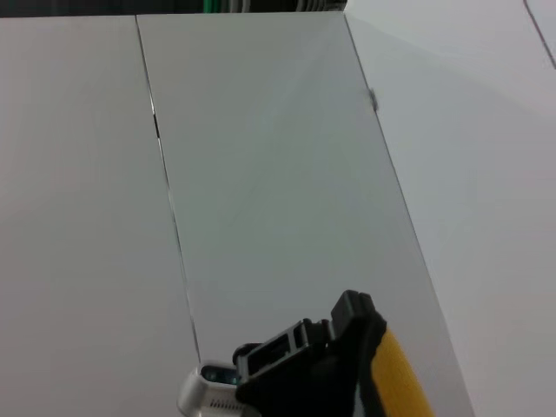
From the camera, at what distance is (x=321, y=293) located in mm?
786

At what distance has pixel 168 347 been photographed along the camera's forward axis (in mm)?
714

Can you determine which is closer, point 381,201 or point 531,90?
point 531,90

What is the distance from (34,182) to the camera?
0.75m

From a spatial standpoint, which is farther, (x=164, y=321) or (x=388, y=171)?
(x=388, y=171)

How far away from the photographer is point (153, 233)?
2.499 feet

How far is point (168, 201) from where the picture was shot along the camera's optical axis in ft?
2.57

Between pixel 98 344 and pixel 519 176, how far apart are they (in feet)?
1.95

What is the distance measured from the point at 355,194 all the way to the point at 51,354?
49.8 cm

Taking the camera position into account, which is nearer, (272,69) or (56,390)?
(56,390)

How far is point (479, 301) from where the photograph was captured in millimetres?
764

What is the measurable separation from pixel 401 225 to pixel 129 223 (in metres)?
0.43

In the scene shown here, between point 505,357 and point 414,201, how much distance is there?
0.896 feet

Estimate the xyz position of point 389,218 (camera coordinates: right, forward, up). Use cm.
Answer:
(17.2, 85.8, -1.4)

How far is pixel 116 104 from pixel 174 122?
3.55 inches

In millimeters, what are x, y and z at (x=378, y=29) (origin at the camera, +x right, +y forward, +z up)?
(166, 930, 318)

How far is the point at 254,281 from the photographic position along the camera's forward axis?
2.525ft

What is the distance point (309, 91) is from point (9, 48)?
47.6 cm

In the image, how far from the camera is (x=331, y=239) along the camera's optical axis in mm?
820

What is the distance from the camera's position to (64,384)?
67.6 centimetres

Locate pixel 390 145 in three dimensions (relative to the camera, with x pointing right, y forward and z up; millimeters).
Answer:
(186, 920, 113)
